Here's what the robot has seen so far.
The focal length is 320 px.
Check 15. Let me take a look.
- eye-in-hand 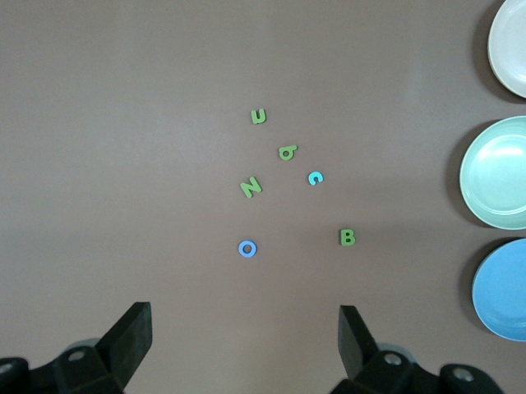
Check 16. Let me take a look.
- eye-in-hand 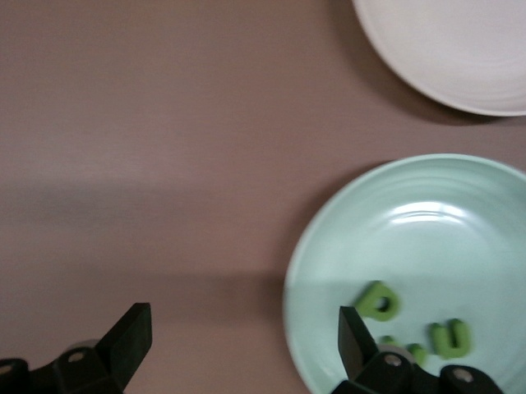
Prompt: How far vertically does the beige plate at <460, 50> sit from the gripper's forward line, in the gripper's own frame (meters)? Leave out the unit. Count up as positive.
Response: 0.161

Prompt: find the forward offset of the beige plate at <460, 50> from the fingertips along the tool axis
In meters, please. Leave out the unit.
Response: 0.067

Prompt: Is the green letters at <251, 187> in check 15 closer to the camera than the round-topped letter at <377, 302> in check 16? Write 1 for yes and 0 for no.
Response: 0

